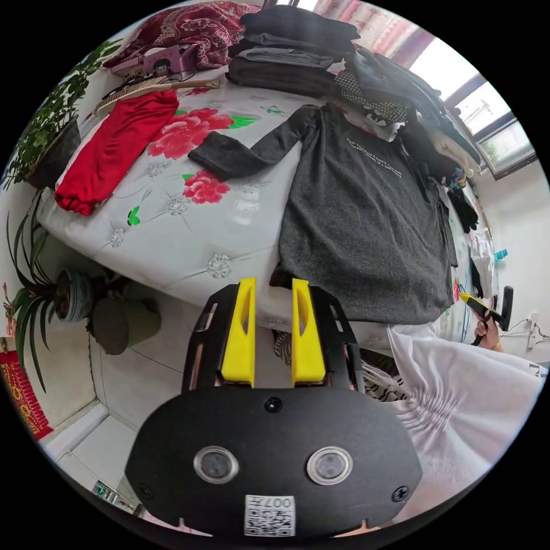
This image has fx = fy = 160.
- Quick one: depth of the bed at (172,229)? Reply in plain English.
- Its depth is about 200 mm.
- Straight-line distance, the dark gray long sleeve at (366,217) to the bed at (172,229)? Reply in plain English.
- Roughly 336 mm in a straight line.
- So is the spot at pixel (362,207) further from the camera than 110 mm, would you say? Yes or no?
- yes
